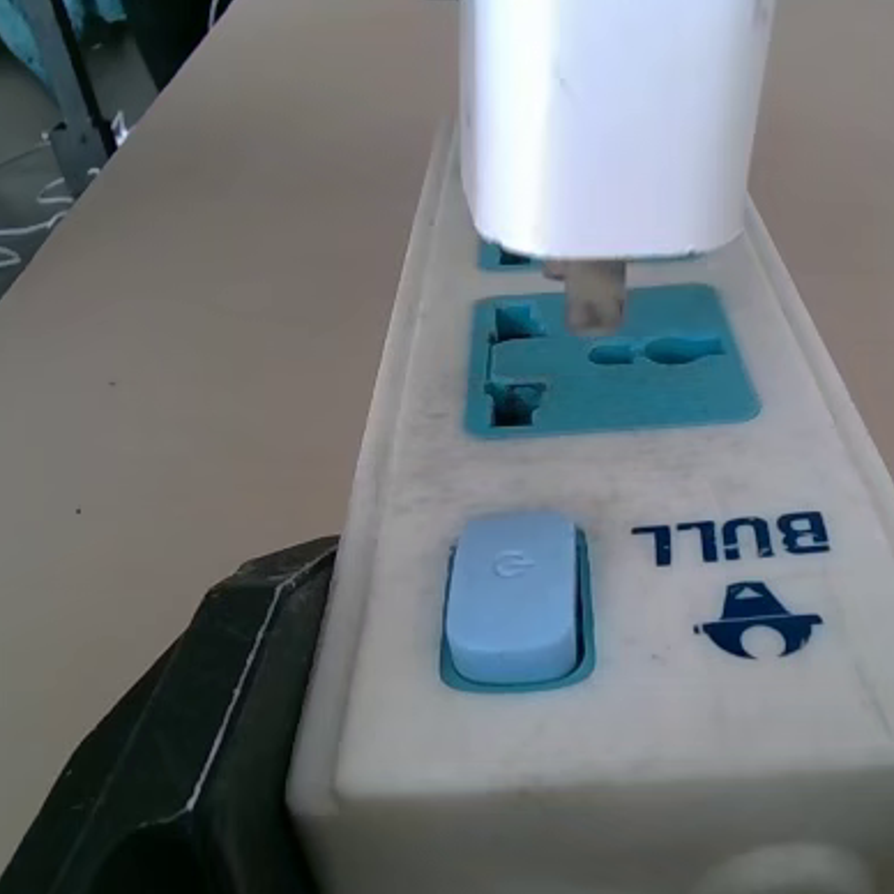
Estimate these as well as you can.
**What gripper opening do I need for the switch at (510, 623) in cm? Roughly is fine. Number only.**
1

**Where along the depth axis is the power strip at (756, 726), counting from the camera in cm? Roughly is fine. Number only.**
7

